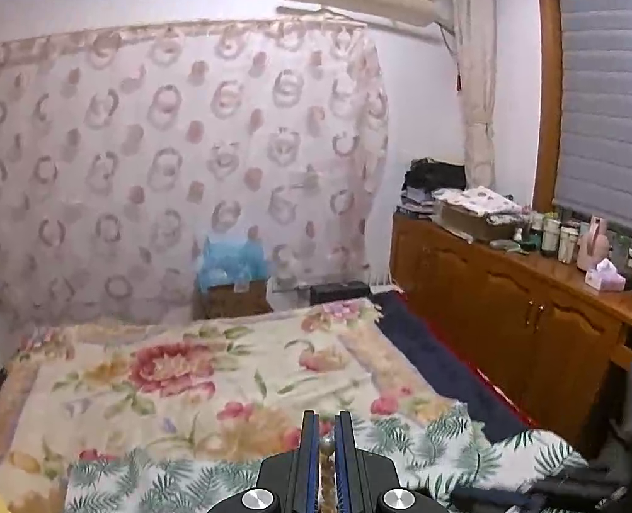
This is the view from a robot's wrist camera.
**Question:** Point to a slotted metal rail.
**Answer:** Not visible.

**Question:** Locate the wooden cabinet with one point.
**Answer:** (549, 307)

